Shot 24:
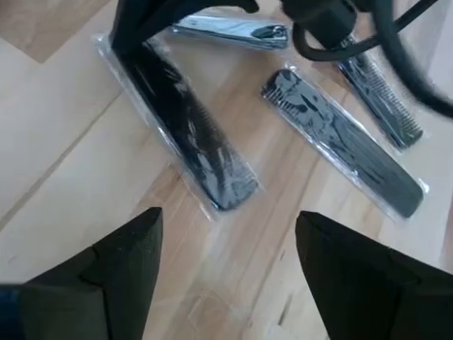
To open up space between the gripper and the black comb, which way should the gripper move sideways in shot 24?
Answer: Left.
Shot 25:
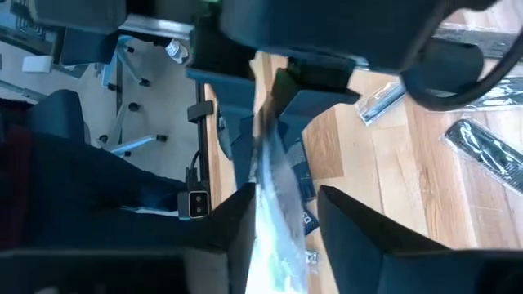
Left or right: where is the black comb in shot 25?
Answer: Right.
